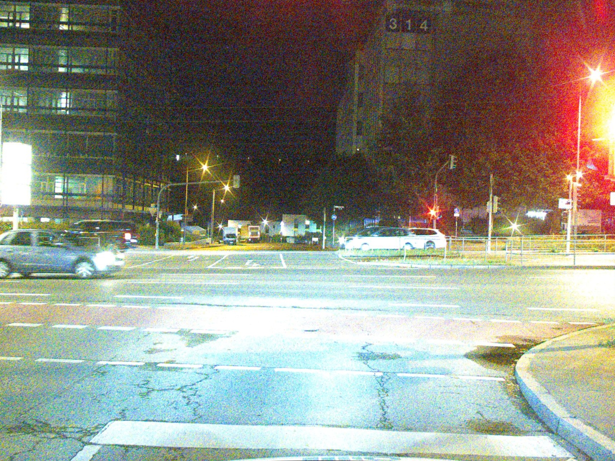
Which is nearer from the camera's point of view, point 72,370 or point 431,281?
point 72,370

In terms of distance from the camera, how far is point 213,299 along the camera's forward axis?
1349cm

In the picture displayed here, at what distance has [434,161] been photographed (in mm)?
51802

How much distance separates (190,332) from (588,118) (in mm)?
47545

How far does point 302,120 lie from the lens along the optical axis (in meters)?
31.0

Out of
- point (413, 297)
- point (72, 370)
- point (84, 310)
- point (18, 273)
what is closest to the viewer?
point (72, 370)

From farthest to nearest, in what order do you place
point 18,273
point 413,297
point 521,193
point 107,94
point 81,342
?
point 107,94 > point 521,193 > point 18,273 > point 413,297 > point 81,342

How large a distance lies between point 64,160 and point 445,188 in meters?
37.1

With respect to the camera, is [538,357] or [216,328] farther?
[216,328]

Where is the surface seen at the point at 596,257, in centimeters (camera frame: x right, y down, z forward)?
(1400, 125, 2982)

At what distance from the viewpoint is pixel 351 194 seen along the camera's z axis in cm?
5803

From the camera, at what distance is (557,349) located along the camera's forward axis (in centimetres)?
832

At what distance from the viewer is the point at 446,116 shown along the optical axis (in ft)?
182

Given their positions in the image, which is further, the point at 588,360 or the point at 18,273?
the point at 18,273

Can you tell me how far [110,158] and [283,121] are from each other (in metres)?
33.0

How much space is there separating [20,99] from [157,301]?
53847mm

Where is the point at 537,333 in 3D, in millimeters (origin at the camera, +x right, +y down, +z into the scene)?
(3694, 1582, 9928)

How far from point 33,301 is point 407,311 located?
756cm

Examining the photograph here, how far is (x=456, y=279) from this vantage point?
61.9ft

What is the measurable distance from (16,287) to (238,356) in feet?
34.9

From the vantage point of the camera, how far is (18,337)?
8567 millimetres

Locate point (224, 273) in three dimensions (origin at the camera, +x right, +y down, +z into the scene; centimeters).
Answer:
(-280, 138, 2099)

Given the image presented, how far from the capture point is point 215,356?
7.58 m
